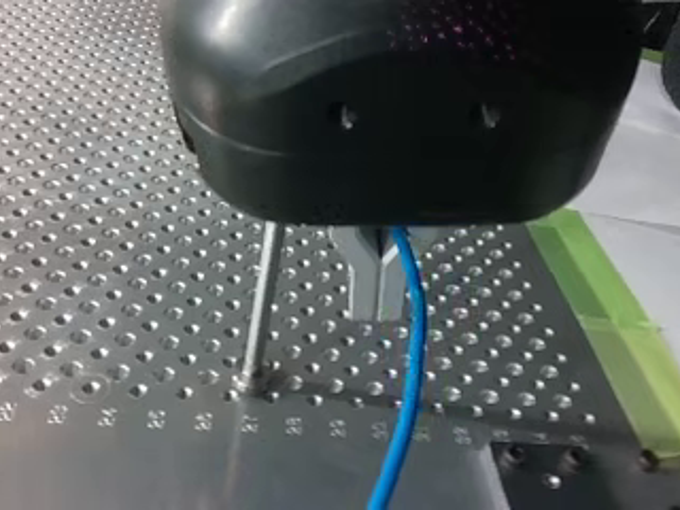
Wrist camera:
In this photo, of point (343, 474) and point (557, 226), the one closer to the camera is point (343, 474).
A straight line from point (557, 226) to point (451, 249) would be 9.9 centimeters long.
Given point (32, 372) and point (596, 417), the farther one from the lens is point (596, 417).
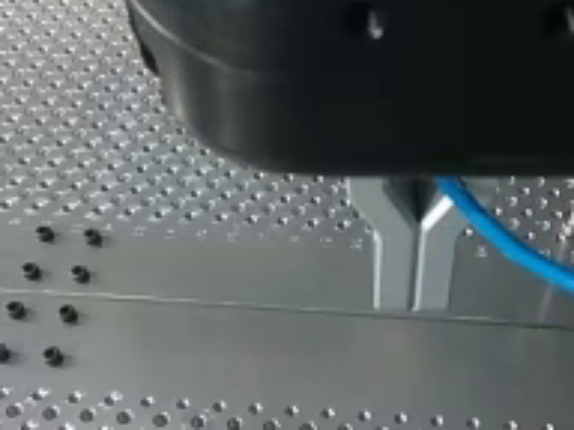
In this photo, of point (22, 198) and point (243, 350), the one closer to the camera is point (243, 350).
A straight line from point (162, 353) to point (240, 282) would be 6.7 centimeters long.
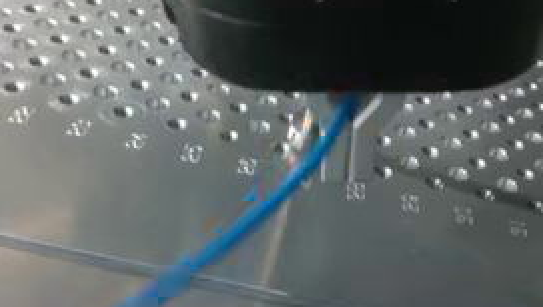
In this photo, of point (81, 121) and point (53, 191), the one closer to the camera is point (53, 191).
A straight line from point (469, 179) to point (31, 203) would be 15.7 centimeters long.
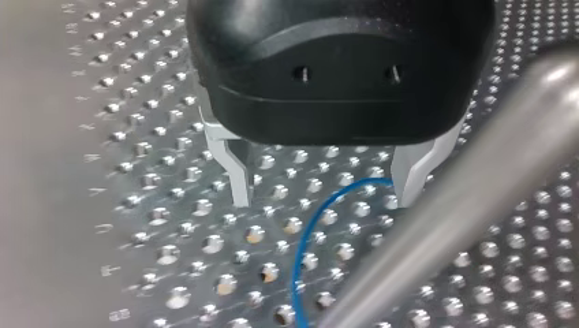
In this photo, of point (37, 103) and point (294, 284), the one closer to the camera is point (294, 284).
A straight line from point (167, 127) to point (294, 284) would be 10.8 centimeters long.
